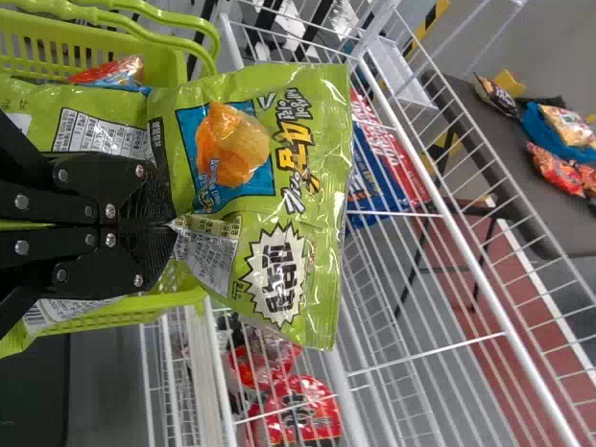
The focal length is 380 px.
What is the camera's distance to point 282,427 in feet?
1.91

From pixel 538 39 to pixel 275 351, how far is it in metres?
1.63

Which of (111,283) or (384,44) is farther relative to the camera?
(384,44)

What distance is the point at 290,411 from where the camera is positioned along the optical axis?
612 mm

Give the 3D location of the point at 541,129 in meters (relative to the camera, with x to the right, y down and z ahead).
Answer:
(0.902, -0.348, 1.376)

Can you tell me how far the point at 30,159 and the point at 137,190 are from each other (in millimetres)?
52

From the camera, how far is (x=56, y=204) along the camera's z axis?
0.352 ft

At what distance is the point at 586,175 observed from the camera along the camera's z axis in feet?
4.35

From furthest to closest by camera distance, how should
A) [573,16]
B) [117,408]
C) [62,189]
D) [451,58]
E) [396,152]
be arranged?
[451,58] > [573,16] > [117,408] > [396,152] > [62,189]

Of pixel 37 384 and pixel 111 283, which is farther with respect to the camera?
pixel 37 384

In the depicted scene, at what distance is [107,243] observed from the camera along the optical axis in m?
0.13

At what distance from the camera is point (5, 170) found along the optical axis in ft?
0.35

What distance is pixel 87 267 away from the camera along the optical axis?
124 millimetres

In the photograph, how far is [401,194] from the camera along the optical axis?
1.771 ft

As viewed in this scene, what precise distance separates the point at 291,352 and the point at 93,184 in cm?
59.0

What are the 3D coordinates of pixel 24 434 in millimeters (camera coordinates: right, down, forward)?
(-474, 367, 658)

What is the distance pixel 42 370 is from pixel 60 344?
5.3 cm

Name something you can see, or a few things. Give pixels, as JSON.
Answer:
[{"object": "creased green snack bag", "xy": [319, 119]}]
